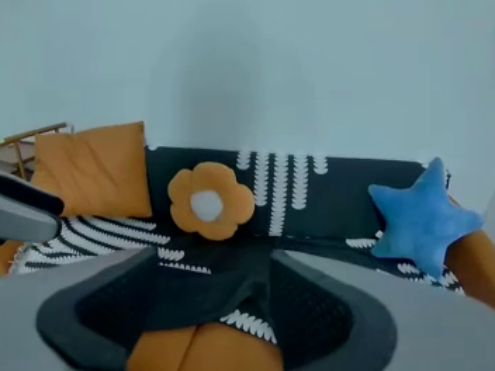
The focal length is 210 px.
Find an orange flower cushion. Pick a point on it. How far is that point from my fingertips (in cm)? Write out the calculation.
Where the fingertips would meet: at (204, 256), depth ≈ 10.7 cm
Orange flower cushion: at (211, 203), depth ≈ 71.9 cm
Ahead = object depth - fingertip depth = 71.9 - 10.7 = 61.2 cm
Right of the fingertips ≈ -1.3 cm
Down from the fingertips ≈ 10.6 cm
Straight-line distance = sqrt(ahead^2 + right^2 + down^2) = sqrt(61.2^2 + (-1.3)^2 + 10.6^2) = 62.1 cm
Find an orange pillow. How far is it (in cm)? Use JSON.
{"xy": [96, 169], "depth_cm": 77.0}
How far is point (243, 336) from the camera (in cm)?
42.2
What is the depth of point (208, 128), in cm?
79.0
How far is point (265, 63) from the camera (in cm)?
64.6
